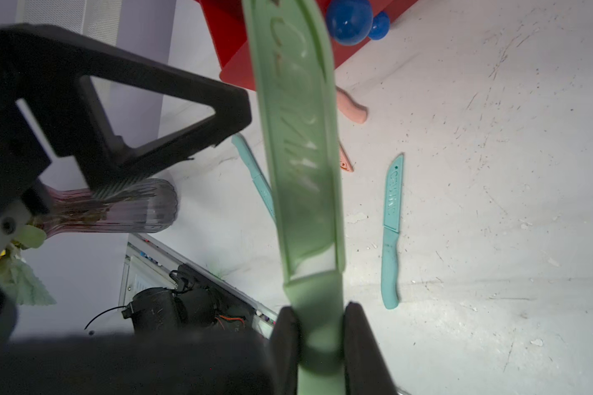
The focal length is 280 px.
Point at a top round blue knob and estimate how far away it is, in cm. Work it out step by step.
Location: (349, 12)
Endpoints: (331, 0), (367, 35)
Size in the image = √((367 − 331)² + (35 − 0)²) = 50 px
True size ≈ 3.0 cm
Depth = focal length × true size / size in the image = 280 × 3.0 / 50 = 16.8 cm
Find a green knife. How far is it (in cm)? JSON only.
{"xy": [397, 167], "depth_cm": 34.4}
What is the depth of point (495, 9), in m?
0.299
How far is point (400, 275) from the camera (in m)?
0.337
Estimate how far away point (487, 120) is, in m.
0.298
